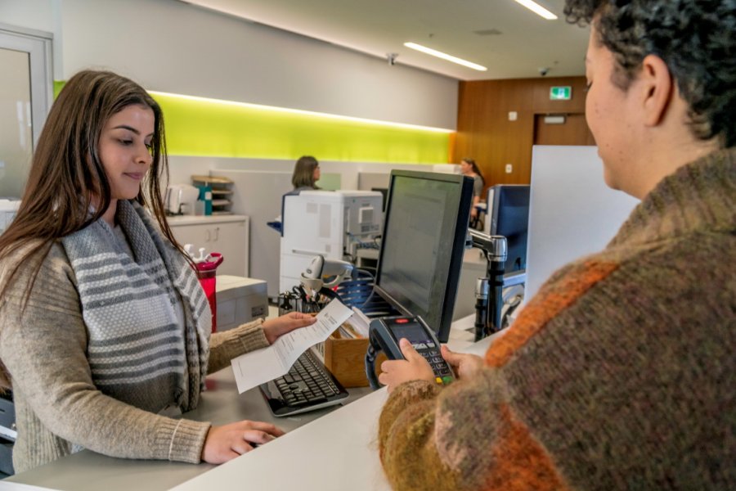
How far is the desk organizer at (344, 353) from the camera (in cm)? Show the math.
Edge pixels: (326, 340), (369, 386)
True span ~ 14.7 cm
Span in the image = sqrt((369 - 326)**2 + (386 - 340)**2) = 63 px
Focal length ~ 640 px
Distance = focal length * true span / span in the image = 640 * 14.7 / 63 = 149.3 cm
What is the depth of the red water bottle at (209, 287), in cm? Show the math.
Edge pixels: (220, 253), (212, 332)
True span ~ 24.3 cm
Span in the image = sqrt((220 - 212)**2 + (332 - 253)**2) = 79 px
Distance = focal length * true span / span in the image = 640 * 24.3 / 79 = 196.9 cm
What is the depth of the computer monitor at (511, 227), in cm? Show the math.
Edge pixels: (512, 184), (507, 273)
True span ~ 36.9 cm
Span in the image = sqrt((512 - 507)**2 + (273 - 184)**2) = 89 px
Distance = focal length * true span / span in the image = 640 * 36.9 / 89 = 265.3 cm
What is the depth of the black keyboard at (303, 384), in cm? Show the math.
Edge pixels: (273, 415), (330, 372)
True span ~ 15.8 cm
Span in the image = sqrt((330 - 273)**2 + (415 - 372)**2) = 71 px
Distance = focal length * true span / span in the image = 640 * 15.8 / 71 = 142.4 cm
